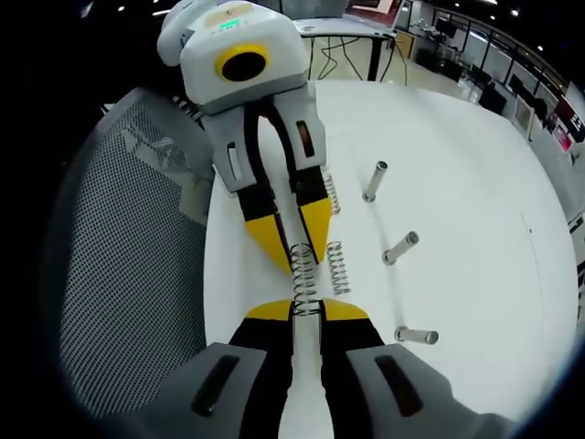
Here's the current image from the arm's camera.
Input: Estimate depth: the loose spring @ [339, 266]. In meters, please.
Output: About 0.188 meters
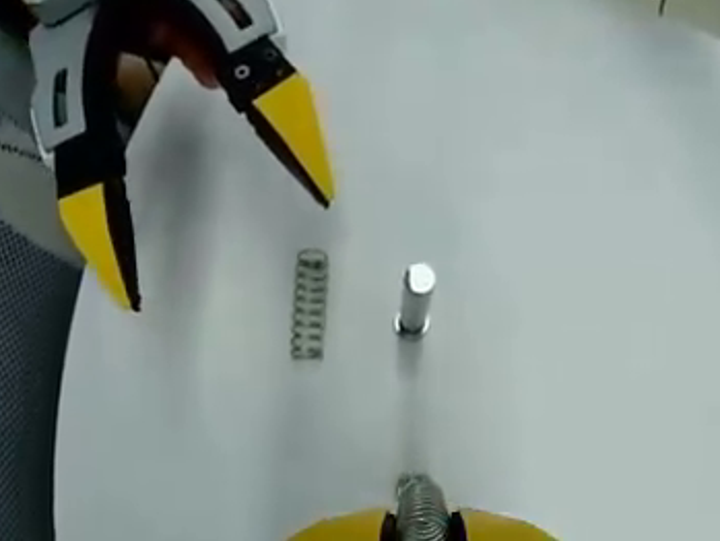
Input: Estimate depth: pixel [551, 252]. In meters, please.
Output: About 0.222 meters
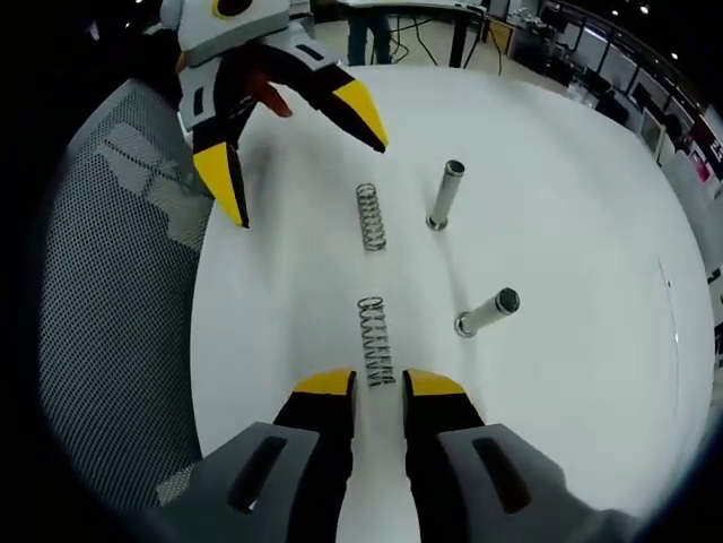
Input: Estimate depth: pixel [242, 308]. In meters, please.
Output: About 0.151 meters
